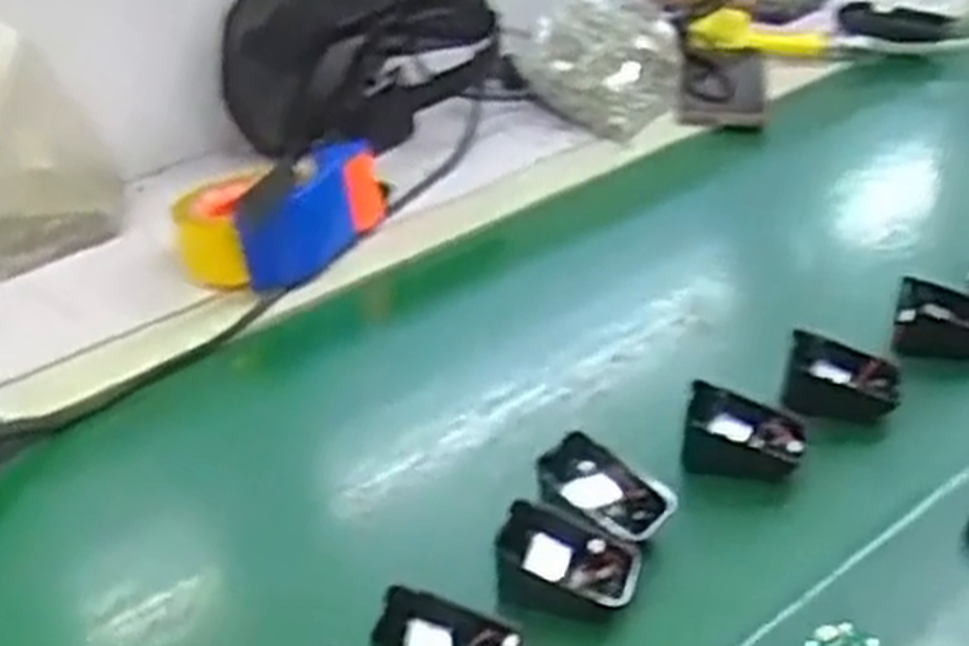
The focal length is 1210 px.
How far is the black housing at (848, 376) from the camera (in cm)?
71.1
